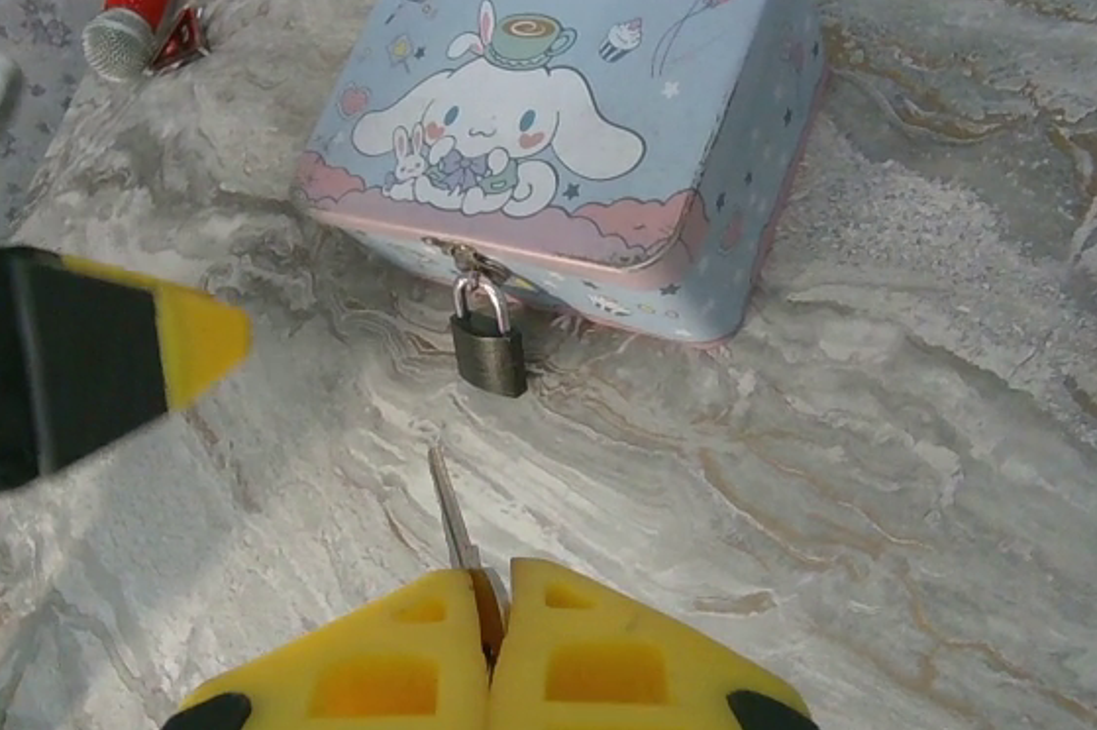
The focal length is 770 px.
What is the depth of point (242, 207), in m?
0.463
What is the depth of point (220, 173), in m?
0.491
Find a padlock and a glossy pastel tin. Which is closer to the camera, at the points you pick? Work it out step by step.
Padlock: at (487, 342), depth ≈ 29.2 cm
Glossy pastel tin: at (575, 103), depth ≈ 24.7 cm
Compare the depths: 24.7 < 29.2
Answer: glossy pastel tin
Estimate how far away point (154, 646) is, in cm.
36.6
